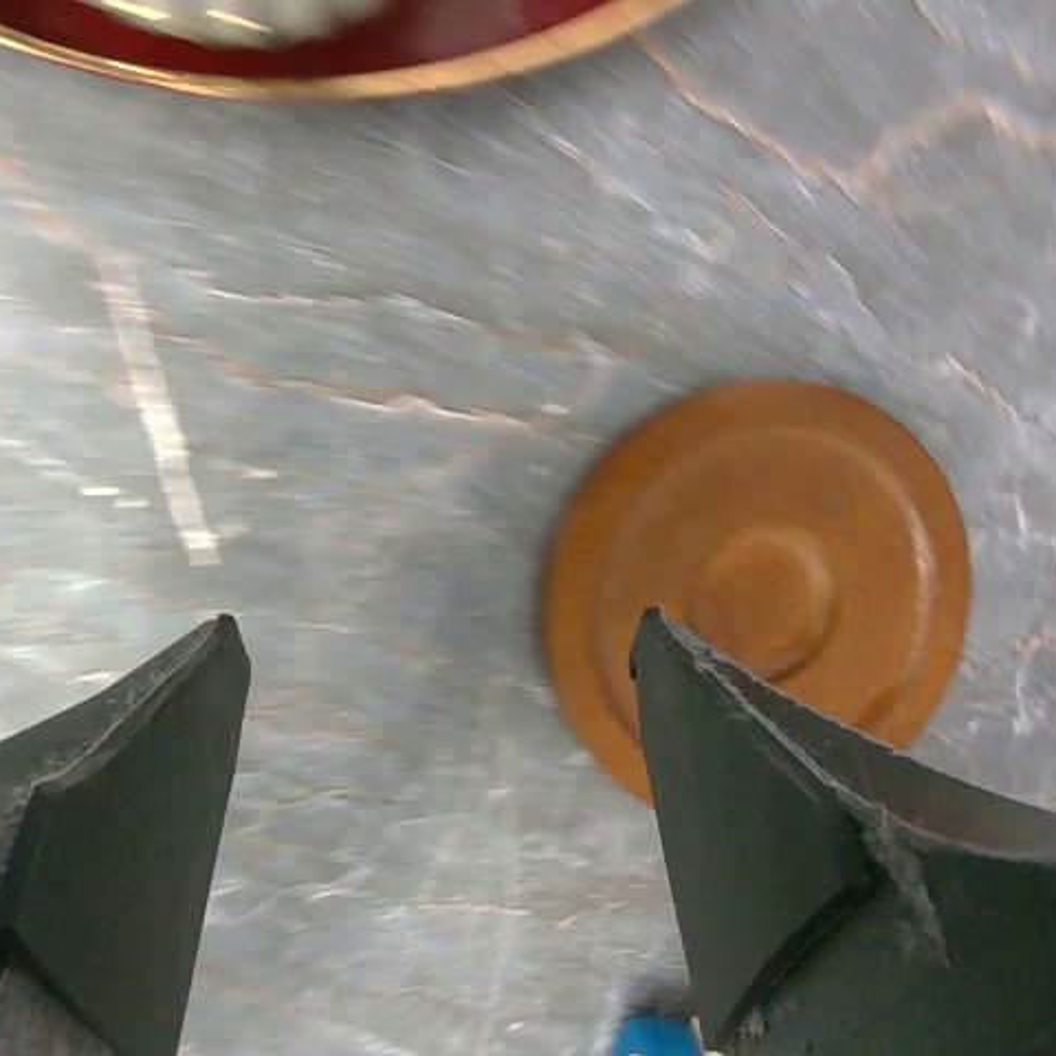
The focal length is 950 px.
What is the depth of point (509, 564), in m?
0.23
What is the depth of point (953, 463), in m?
0.24
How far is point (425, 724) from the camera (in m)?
0.23
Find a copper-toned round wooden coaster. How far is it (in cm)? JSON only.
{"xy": [760, 518], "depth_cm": 22.7}
